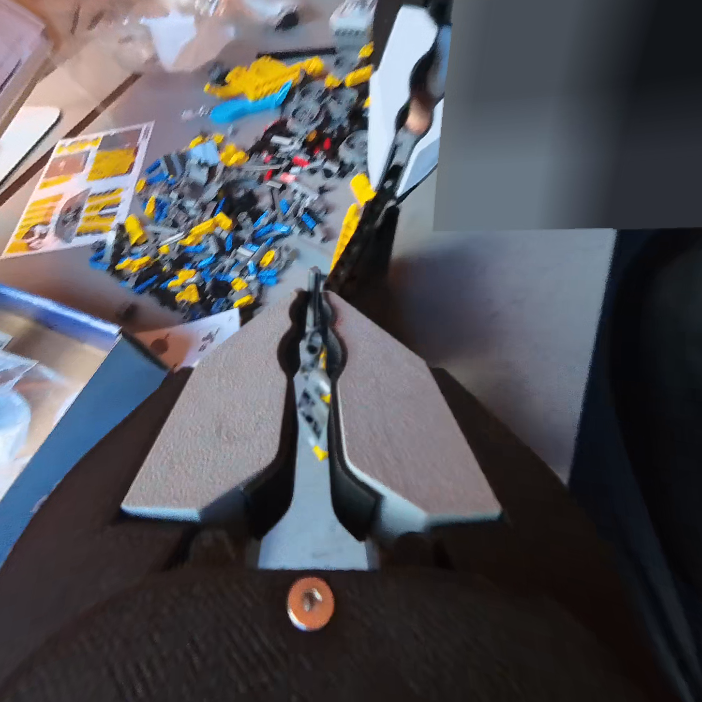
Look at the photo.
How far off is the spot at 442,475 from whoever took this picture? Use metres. 0.07 metres
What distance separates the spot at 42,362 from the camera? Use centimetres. 29 centimetres
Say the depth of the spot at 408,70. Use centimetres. 21 centimetres
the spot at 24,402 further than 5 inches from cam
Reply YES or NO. YES
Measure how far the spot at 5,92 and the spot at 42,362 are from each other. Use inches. 12 inches
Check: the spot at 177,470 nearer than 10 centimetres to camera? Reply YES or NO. YES
